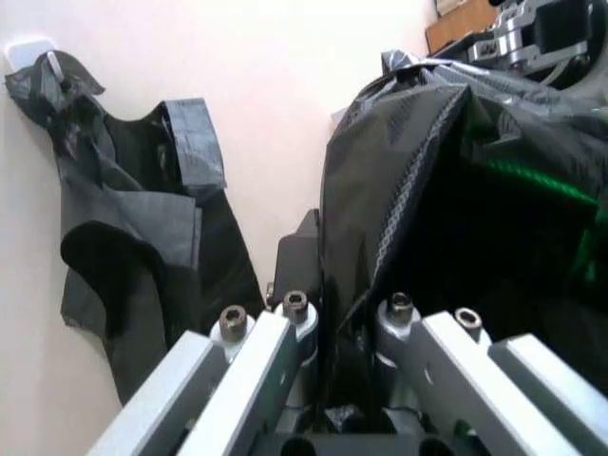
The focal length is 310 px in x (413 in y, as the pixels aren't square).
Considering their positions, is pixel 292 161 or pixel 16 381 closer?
pixel 16 381

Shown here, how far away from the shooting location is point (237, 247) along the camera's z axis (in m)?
0.456

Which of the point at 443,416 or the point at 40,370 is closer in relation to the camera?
the point at 443,416

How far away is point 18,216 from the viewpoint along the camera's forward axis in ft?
1.062

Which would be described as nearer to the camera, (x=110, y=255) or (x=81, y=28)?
(x=110, y=255)

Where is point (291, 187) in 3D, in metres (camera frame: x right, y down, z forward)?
(-0.021, -0.067, 0.650)

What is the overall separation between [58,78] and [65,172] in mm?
80

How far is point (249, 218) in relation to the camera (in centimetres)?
55.5

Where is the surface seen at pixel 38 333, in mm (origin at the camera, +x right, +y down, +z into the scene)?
(-278, 82, 323)

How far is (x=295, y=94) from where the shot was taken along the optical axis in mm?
711

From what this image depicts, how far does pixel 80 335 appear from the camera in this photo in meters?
0.352

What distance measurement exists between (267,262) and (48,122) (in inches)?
13.64

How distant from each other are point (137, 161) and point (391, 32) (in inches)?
45.73

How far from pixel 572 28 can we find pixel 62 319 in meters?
0.509

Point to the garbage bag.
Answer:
[446, 180]

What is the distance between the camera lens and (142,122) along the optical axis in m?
0.400

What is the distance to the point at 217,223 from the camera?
0.418m

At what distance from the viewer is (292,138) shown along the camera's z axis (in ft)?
2.219
